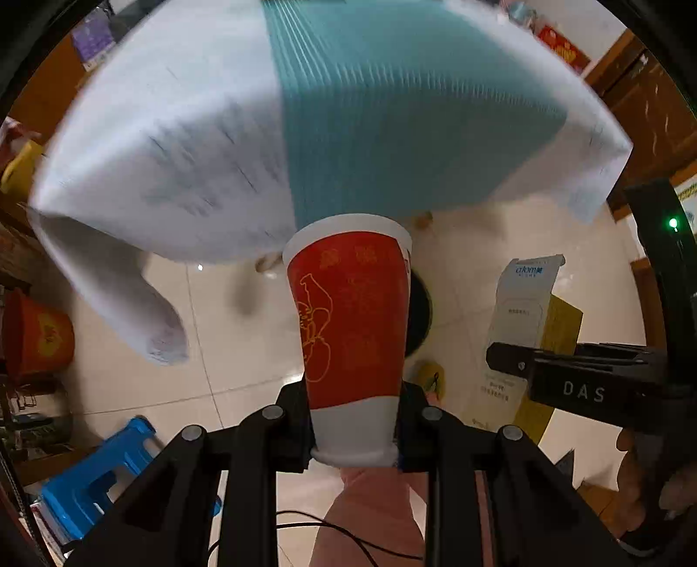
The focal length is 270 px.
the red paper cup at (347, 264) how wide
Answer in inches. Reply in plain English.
Something like 1.4 inches.
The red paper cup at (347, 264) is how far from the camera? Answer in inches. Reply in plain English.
The depth is 3.3 inches.
